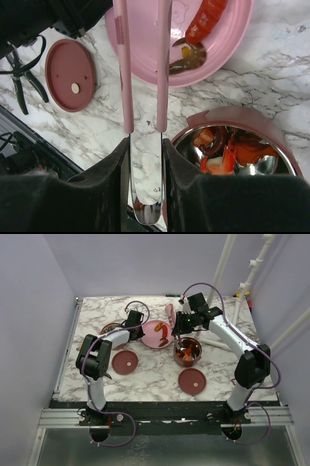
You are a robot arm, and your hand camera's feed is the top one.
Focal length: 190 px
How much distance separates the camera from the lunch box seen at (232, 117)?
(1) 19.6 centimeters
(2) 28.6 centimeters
1
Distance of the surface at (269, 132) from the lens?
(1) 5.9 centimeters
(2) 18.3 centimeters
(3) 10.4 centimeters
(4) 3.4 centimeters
2
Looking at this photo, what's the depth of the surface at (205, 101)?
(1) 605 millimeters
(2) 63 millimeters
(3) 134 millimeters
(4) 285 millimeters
4
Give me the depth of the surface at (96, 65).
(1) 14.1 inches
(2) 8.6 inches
1
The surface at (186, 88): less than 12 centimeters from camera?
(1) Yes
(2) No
2
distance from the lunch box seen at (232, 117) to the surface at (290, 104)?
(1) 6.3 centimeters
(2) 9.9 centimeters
2
